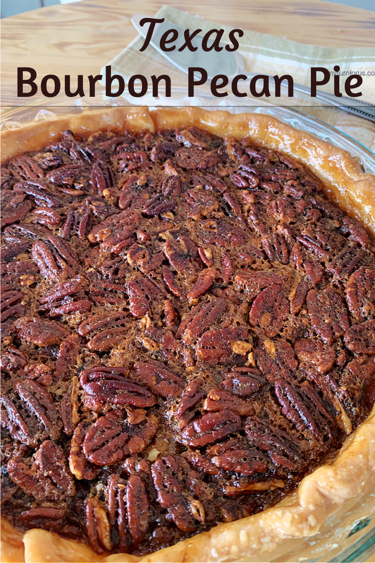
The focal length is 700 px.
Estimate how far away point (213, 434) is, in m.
0.27
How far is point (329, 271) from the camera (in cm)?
33.8
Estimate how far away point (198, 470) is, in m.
0.27
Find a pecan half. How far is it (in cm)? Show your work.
Position in the image: (113, 389)
Opposite edges: (80, 380), (156, 400)
Size in the image = √((156 - 80)² + (400 - 380)²) = 79 px
Actual size ≈ 3.1 cm
Distance from the camera = focal length · actual size / size in the image = 700 · 3.1 / 79 = 27.5 cm
